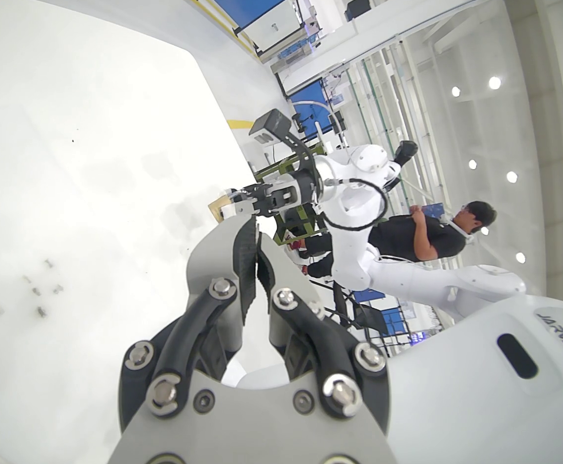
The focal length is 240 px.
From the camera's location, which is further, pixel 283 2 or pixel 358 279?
pixel 283 2

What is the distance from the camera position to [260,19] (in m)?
3.683

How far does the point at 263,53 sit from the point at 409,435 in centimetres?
566.4

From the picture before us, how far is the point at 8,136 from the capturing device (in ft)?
0.633

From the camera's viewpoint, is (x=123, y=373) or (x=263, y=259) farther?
(x=263, y=259)

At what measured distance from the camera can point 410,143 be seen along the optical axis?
95.08 inches

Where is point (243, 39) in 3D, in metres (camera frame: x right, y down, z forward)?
(-0.655, -3.349, 3.972)

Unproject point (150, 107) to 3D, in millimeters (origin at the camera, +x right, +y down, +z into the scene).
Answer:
(-241, -230, 411)

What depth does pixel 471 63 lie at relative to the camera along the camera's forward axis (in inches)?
150.73

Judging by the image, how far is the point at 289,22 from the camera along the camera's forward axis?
4.031 metres

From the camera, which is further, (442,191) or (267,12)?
(442,191)

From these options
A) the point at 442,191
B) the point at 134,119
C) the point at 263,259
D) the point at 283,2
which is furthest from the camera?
the point at 442,191

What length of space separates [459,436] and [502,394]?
0.070 metres

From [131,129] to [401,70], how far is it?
19.260 ft

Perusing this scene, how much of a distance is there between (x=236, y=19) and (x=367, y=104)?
3239mm

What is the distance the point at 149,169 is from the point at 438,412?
0.537 meters

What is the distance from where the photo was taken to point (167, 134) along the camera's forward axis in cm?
43.6

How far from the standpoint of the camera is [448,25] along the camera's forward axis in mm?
3865

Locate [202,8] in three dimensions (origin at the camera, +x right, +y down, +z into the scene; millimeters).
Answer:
(-961, -2771, 2732)

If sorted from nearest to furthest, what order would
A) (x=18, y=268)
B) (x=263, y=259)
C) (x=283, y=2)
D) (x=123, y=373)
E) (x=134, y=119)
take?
(x=123, y=373) → (x=263, y=259) → (x=18, y=268) → (x=134, y=119) → (x=283, y=2)

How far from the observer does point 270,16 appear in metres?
3.694

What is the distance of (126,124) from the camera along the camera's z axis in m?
0.346

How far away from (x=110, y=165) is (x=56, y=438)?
0.303 m
